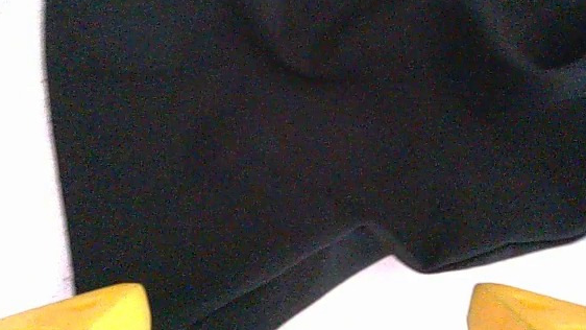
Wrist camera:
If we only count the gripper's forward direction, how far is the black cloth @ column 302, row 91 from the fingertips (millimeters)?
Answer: About 141 mm, forward only.
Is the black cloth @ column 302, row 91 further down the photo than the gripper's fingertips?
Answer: No.
